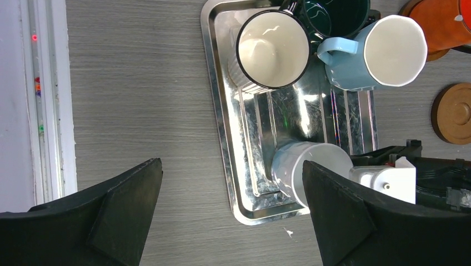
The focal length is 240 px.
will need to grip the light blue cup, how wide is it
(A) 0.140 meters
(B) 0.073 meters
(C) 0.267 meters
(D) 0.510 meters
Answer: (B) 0.073 meters
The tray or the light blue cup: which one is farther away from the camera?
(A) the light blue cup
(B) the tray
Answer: (B) the tray
